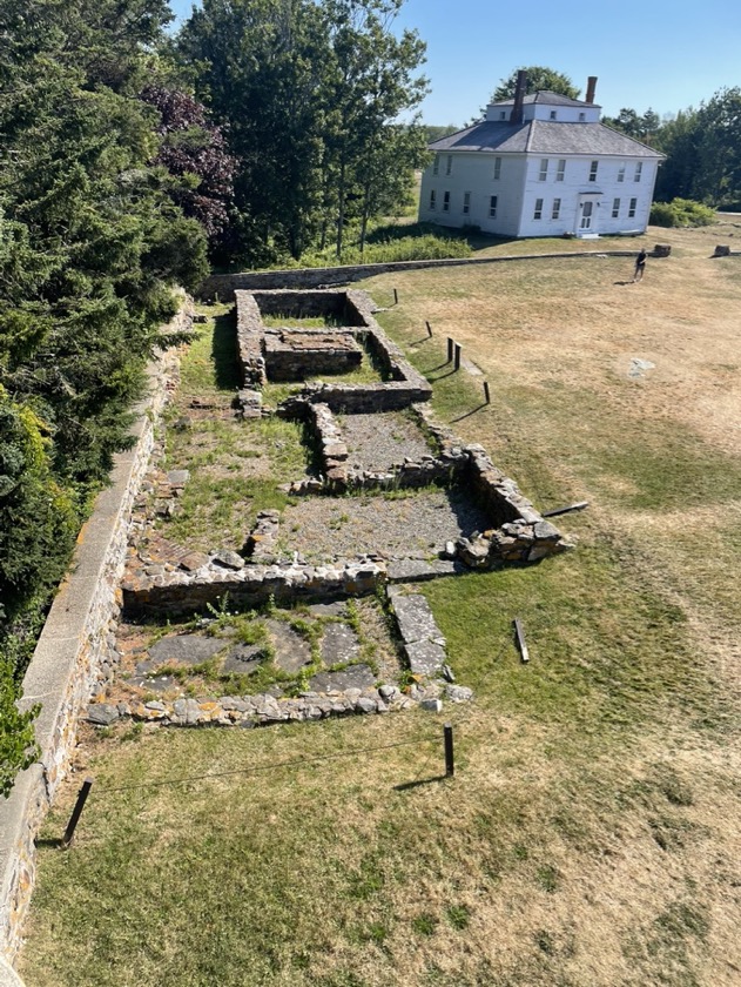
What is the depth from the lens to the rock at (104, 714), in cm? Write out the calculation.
Edges: (87, 714), (119, 714)
Physical span parallel to the image plane: about 36.5 cm
Span in the image = 119 - 87 = 32 px
Focal length: about 690 px
Depth = focal length * physical span / span in the image = 690 * 36.5 / 32 = 787.0 cm
